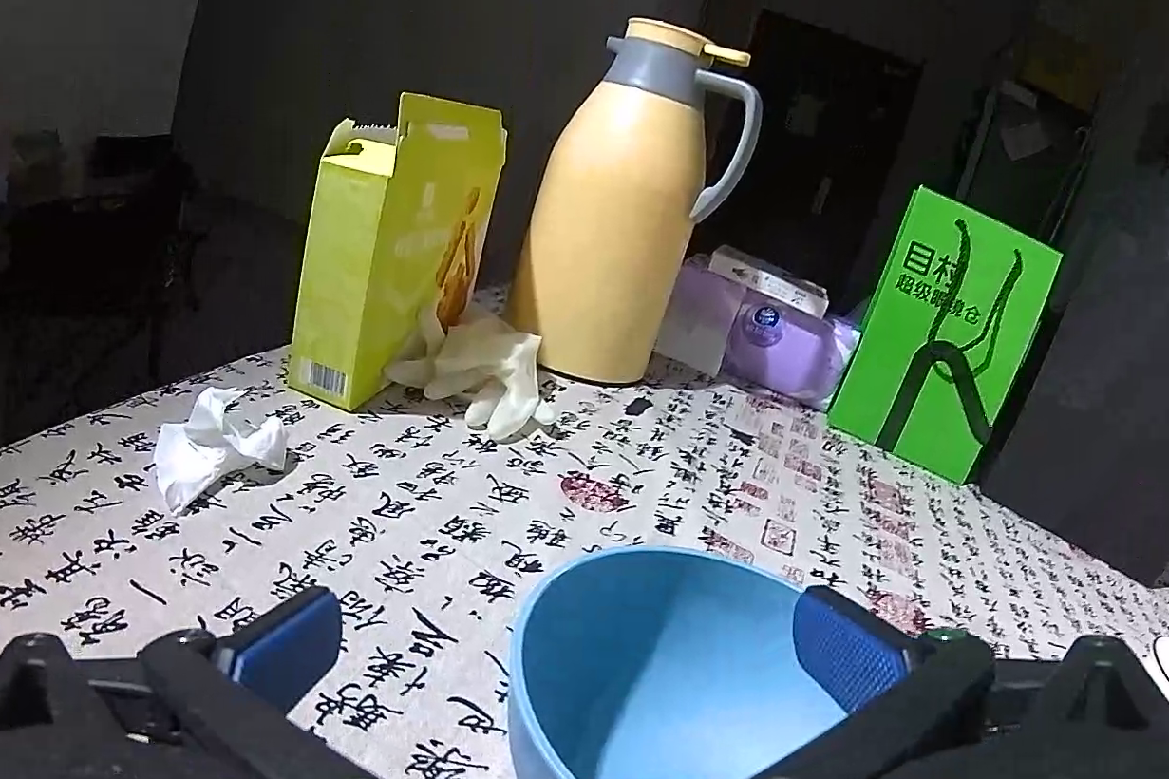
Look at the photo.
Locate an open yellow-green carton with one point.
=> (384, 261)
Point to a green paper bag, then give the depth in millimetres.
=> (944, 337), 666 mm
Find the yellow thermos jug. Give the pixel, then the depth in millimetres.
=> (621, 233), 572 mm
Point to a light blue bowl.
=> (669, 670)
